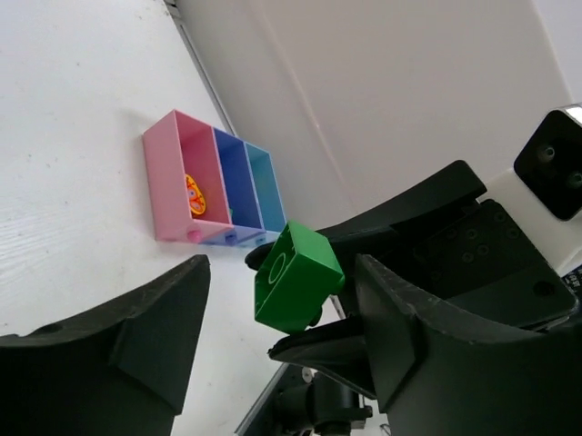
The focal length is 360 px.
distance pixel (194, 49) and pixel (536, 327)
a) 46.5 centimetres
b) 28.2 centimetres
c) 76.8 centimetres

c)

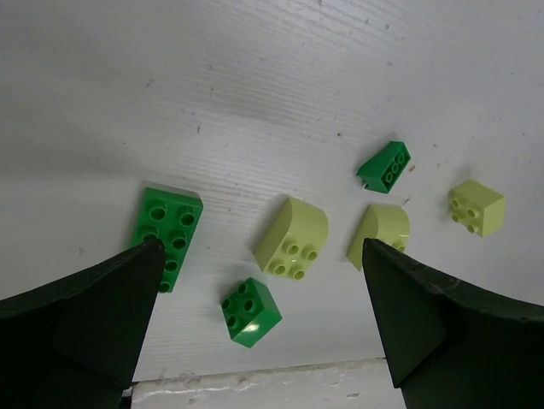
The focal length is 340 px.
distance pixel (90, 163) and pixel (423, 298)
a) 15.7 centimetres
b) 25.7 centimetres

a)

